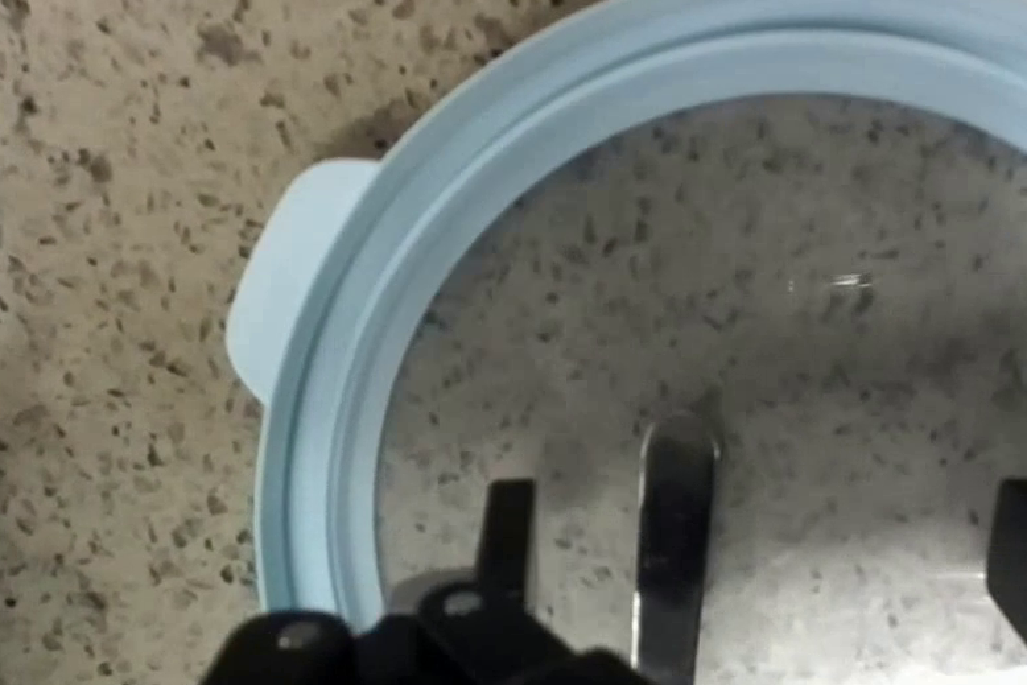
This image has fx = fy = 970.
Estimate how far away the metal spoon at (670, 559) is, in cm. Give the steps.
Physical size ≈ 1.3 cm
Opposite edges: (637, 558), (706, 562)
Apparent size = √((706 − 637)² + (562 − 558)²) = 69 px
Depth = focal length × physical size / apparent size = 970 × 1.3 / 69 = 18.3 cm
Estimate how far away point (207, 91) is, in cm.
18.1
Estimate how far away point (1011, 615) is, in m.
0.16
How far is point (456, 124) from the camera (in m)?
0.17
